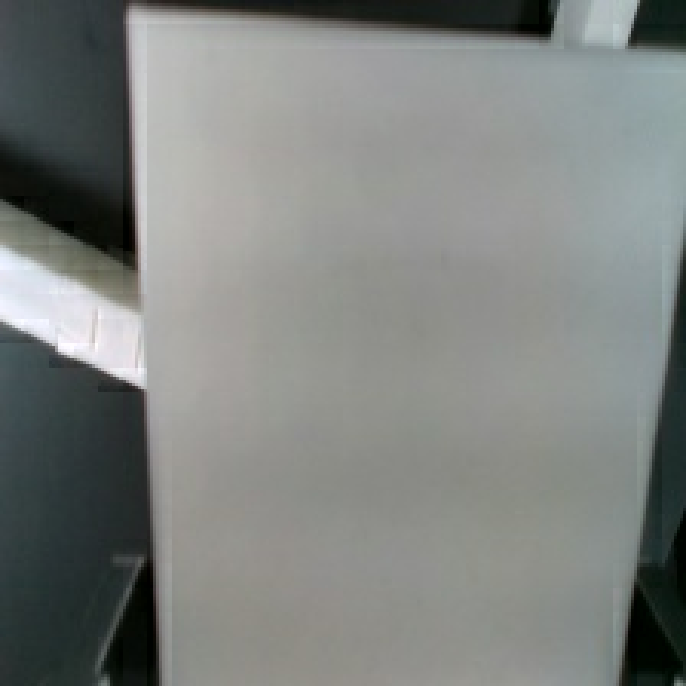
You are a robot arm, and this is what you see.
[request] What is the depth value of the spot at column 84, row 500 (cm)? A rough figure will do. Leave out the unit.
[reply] 27
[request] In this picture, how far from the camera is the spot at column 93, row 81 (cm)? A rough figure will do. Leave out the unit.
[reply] 23
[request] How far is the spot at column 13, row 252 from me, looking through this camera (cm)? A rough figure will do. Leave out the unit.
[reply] 21
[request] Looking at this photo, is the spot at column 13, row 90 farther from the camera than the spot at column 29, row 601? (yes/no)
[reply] No
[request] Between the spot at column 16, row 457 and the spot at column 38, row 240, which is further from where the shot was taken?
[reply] spot at column 16, row 457
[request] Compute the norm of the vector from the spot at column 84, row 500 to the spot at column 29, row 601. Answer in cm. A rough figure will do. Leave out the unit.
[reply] 5
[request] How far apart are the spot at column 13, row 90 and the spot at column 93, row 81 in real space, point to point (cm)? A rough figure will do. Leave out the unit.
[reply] 4
